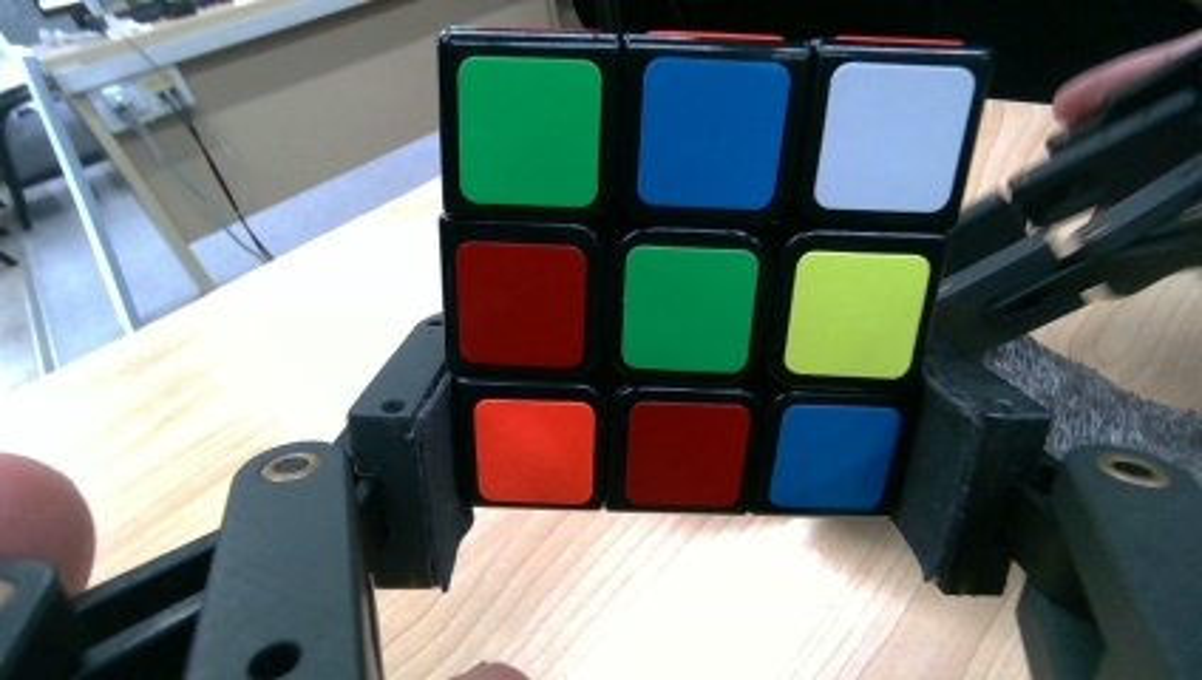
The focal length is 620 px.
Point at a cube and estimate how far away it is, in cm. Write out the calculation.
Position in the image: (704, 290)
Edges: (443, 267), (939, 278)
Span in pixels = sqrt((939 - 443)^2 + (278 - 267)^2) = 496 px
True span ≈ 6.3 cm
Distance from the camera = focal length * true span / span in pixels = 620 * 6.3 / 496 = 7.9 cm
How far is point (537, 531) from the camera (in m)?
0.232
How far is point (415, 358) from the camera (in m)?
0.088
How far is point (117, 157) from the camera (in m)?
1.228
